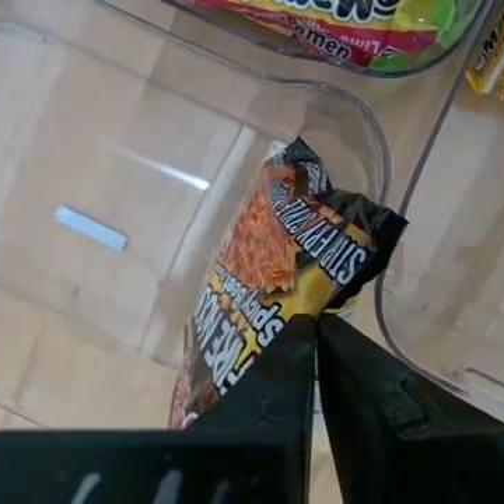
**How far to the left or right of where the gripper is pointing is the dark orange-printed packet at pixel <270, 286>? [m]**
0.012 m to the left

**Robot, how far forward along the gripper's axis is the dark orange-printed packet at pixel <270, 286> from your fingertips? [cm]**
2.0 cm

